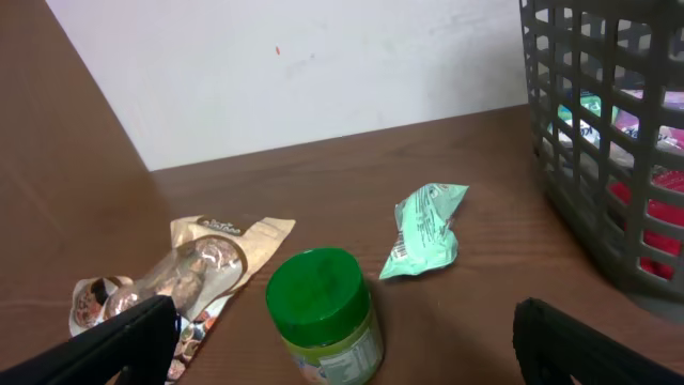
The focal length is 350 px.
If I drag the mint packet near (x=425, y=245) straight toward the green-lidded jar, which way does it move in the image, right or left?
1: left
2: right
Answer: 1
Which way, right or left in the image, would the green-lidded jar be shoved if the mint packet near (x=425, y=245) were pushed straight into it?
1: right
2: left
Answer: 2
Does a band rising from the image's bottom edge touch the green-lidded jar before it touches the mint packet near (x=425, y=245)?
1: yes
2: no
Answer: 1
